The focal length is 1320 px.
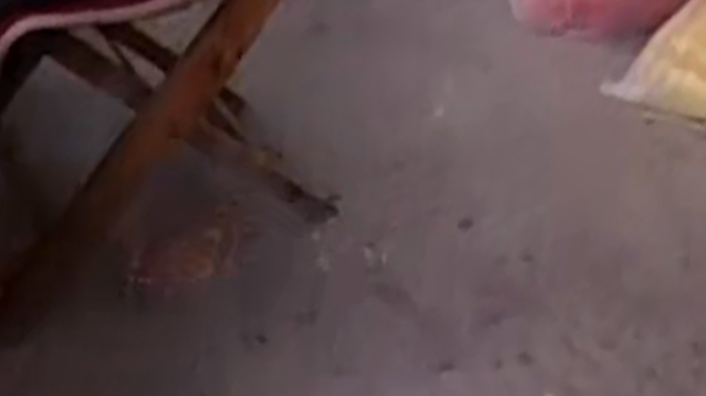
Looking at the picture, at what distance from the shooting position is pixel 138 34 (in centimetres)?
134.4

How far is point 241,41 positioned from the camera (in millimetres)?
1202

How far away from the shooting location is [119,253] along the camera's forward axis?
1.29 m

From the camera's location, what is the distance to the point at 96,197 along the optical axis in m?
1.22

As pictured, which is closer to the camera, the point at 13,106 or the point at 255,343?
the point at 255,343

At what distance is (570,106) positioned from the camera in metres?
1.65

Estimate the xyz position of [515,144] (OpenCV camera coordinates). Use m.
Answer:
(0.193, -0.065, 1.604)

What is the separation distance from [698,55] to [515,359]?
1.570ft

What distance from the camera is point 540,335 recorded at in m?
1.33

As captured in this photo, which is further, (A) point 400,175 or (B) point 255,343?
(A) point 400,175

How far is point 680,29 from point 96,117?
27.43 inches

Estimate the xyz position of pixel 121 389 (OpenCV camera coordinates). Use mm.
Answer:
(-214, 178, 1204)

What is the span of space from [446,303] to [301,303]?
0.15 m

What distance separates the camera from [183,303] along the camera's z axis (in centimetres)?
130.8

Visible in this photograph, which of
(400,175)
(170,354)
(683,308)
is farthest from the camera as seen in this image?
(400,175)

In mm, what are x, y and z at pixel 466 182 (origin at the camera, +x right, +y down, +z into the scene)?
(127, -17, 1523)

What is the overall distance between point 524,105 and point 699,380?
477 mm

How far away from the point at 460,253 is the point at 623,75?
1.170ft

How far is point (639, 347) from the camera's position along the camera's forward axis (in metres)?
1.33

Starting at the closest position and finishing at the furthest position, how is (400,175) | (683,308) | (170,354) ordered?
(170,354)
(683,308)
(400,175)

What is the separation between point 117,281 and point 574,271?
1.582 feet

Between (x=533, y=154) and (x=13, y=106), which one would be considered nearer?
(x=13, y=106)

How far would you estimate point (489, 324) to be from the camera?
52.93 inches
